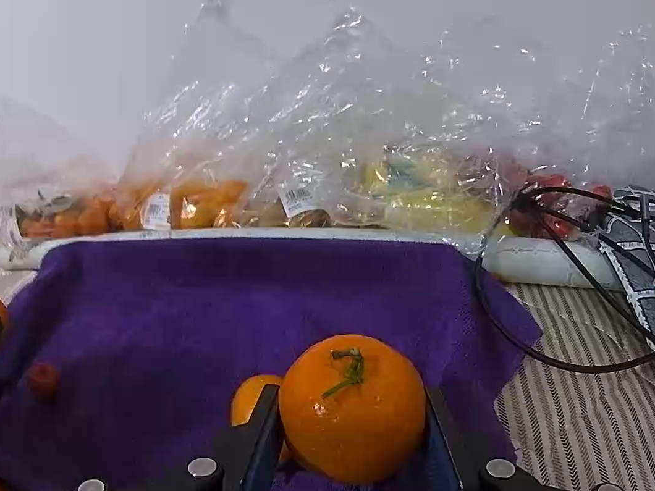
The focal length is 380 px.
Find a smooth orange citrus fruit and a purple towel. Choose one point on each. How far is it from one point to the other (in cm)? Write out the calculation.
Smooth orange citrus fruit: at (352, 398), depth ≈ 9.5 cm
Purple towel: at (153, 334), depth ≈ 23.1 cm
Difference across the image ≈ 13.4 cm
Depth difference = 23.1 − 9.5 = 13.6 cm
Total distance = √(difference across the image² + depth difference²) = √(13.4² + 13.6²) = 19.1 cm
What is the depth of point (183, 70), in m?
0.299
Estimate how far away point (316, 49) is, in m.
0.311
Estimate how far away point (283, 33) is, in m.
0.311
